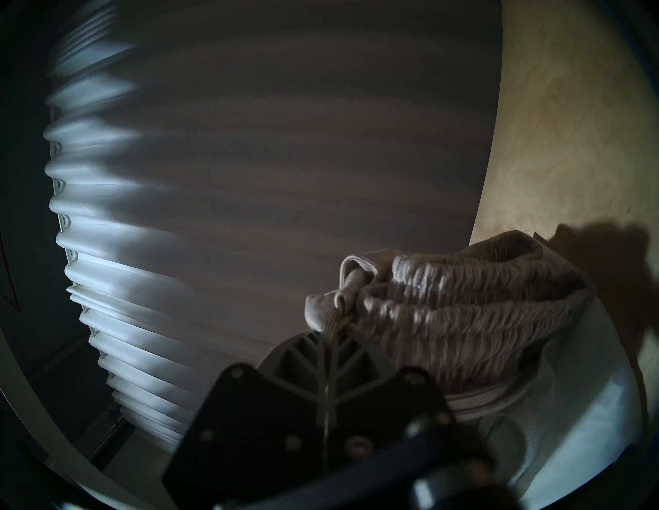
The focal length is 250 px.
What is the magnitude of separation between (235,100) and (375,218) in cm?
63.8

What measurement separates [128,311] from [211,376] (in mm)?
631

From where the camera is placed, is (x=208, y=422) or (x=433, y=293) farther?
(x=433, y=293)

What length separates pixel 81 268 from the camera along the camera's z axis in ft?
4.501

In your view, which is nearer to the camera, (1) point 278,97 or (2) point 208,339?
(1) point 278,97

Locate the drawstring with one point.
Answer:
[351,266]

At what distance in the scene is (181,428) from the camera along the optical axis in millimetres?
1673

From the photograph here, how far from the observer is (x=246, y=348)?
1.204 m

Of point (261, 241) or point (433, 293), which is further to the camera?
point (261, 241)

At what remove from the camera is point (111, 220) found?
3.796 ft

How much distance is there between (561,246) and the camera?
0.160 m

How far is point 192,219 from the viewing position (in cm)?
102.9

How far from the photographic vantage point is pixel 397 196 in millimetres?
818

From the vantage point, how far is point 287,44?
0.717m

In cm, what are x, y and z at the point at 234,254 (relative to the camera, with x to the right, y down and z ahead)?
(-38.2, 0.3, 103.2)

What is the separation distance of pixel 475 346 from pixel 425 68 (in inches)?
33.34

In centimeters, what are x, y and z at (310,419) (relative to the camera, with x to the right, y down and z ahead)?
(-0.4, 4.3, 6.1)

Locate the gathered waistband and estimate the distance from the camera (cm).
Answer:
(464, 303), 11.8 cm

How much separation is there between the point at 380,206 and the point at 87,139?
58.54 inches
